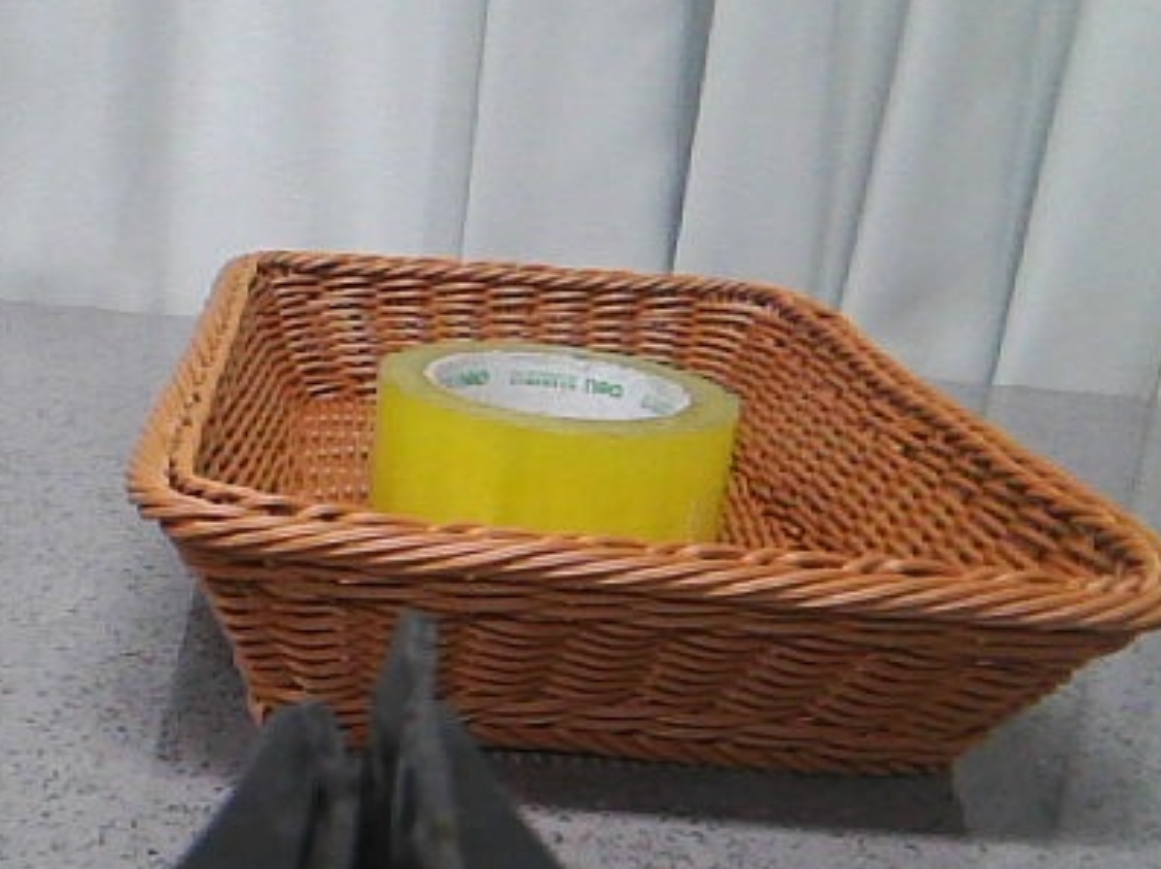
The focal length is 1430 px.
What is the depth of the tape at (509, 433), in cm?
41.7
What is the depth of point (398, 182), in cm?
76.3
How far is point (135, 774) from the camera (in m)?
0.33
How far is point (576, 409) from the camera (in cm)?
46.8
